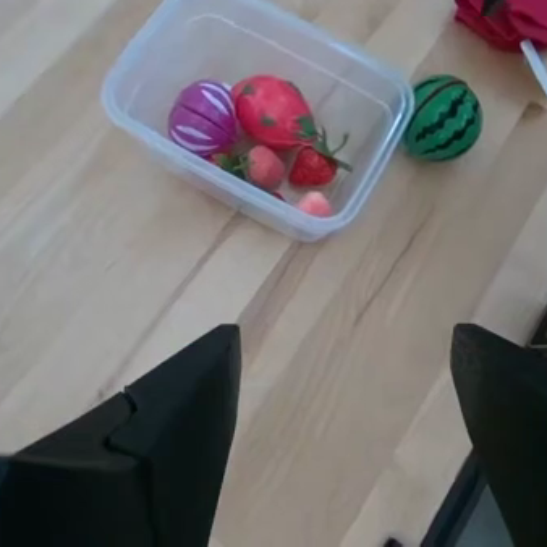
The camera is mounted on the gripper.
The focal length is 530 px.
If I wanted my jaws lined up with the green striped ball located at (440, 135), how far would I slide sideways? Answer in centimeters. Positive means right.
+8.5

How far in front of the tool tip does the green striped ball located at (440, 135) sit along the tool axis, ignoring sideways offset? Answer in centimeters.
27.7

